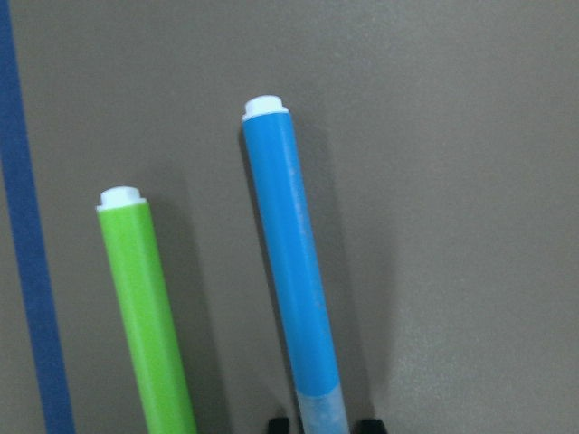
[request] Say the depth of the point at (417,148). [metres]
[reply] 0.146 m, roughly.
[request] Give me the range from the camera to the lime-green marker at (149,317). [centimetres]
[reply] About 13.2 cm from the camera.
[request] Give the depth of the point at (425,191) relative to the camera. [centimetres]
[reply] 14.7 cm from the camera.
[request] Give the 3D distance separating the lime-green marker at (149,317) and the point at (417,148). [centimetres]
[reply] Around 10.6 cm, point to point.
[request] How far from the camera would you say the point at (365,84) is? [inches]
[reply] Close to 5.7 in.
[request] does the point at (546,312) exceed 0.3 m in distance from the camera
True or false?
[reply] False.
